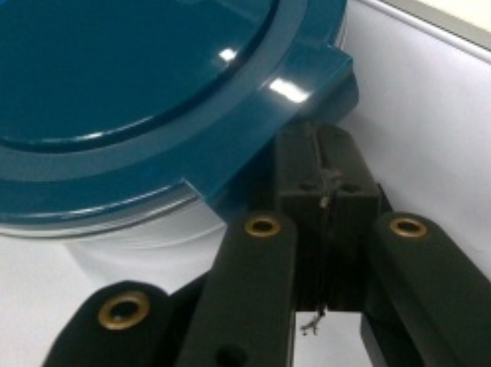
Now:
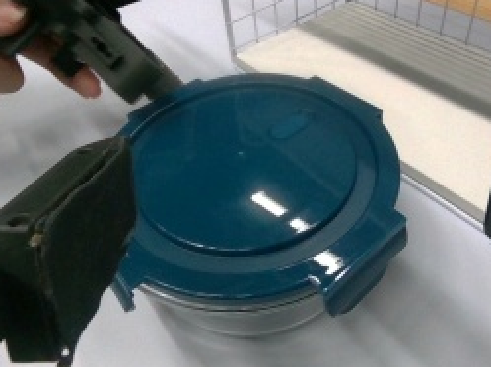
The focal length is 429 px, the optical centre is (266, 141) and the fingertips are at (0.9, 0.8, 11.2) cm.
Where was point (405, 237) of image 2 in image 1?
[356, 88]
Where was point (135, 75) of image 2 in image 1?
out of view
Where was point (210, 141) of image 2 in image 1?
out of view
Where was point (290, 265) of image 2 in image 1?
[173, 150]
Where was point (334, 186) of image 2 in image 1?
[247, 9]
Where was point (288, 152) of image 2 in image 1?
out of view
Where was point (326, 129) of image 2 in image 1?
out of view
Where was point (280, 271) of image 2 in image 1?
[151, 164]
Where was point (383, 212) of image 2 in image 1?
[321, 38]
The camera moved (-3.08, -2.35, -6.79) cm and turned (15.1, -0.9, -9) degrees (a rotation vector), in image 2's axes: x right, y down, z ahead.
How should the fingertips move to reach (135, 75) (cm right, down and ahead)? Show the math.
Same point in image 1: out of view, so can't triangulate
Depth ≈ 21.0 cm
Right of the camera = (x - centre x) * depth / focal length = (135 - 266) * 21.0 / 429 = -6.4 cm
Down from the camera = (y - centre y) * depth / focal length = (75 - 141) * 21.0 / 429 = -3.2 cm
From the fingertips = (right, down, depth) - fingertips = (-6.4, -3.2, 21.0) - (0.9, 0.8, 11.2) = (-7.3, -4.0, 9.8) cm
Is that point where the fingertips would close? no
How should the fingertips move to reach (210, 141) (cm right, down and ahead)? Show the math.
Same point in image 1: out of view, so can't triangulate
Depth ≈ 21.7 cm
Right of the camera = (x - centre x) * depth / focal length = (210 - 266) * 21.7 / 429 = -2.8 cm
Down from the camera = (y - centre y) * depth / focal length = (141 - 141) * 21.7 / 429 = 0.0 cm
From the fingertips = (right, down, depth) - fingertips = (-2.8, 0.0, 21.7) - (0.9, 0.8, 11.2) = (-3.7, -0.8, 10.5) cm
Is that point where the fingertips would close? no
